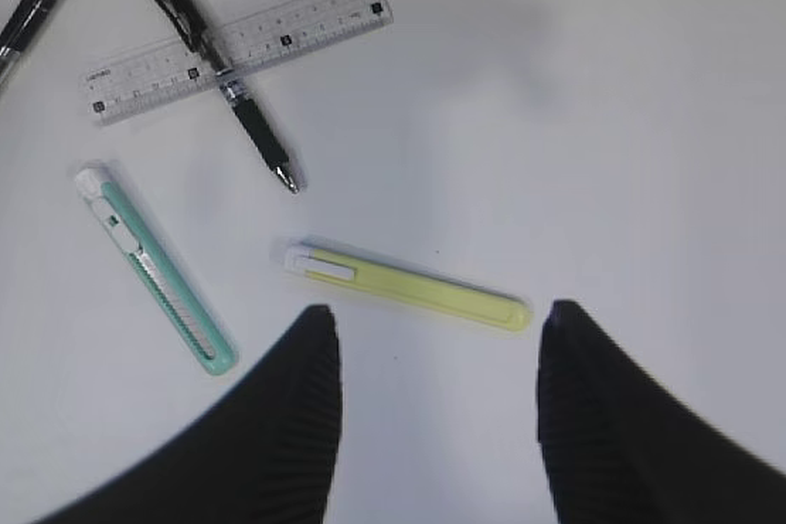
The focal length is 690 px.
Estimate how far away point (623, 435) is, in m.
0.078
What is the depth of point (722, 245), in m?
0.351
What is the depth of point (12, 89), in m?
0.378
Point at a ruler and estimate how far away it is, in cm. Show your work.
Position in the image: (138, 82)
Edges: (227, 24), (245, 76)
Size in pixels = √((245 − 227)² + (76 − 24)²) = 55 px
Real size ≈ 2.9 cm
Distance = focal length × real size ÷ size in pixels = 690 × 2.9 ÷ 55 = 36.4 cm
